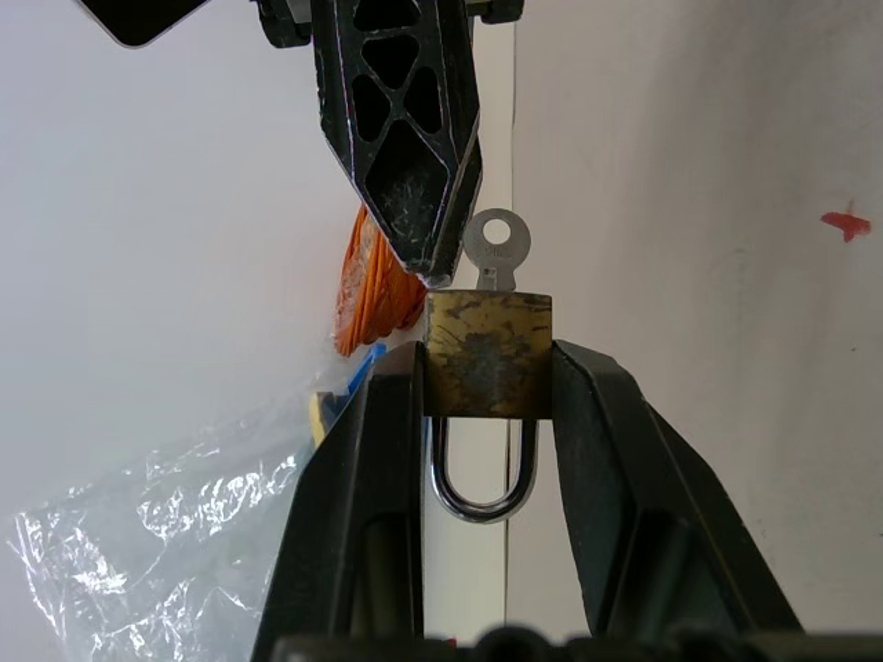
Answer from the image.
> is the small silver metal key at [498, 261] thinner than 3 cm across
yep
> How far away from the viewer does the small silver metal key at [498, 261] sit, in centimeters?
about 10.3 cm
